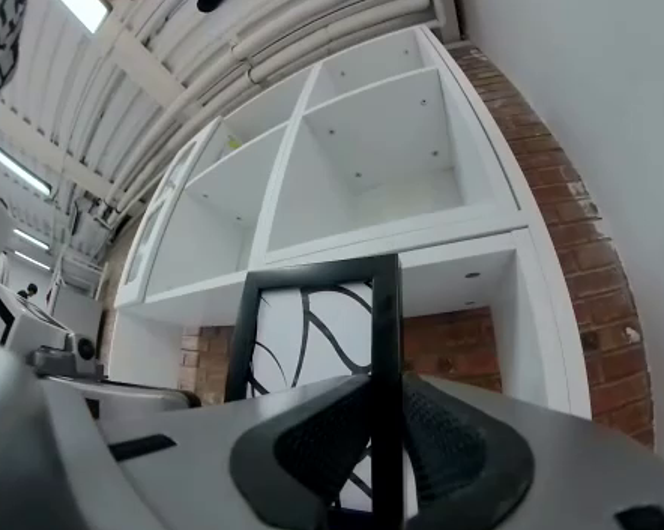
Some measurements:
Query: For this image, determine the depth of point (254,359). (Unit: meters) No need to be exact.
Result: 0.15 meters.
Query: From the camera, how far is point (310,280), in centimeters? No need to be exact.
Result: 14 centimeters.
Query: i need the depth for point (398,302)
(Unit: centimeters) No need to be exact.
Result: 12 centimeters.
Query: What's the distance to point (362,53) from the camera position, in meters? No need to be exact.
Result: 0.31 meters.
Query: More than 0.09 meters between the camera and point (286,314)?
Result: Yes.
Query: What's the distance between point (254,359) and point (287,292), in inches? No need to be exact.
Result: 2 inches.
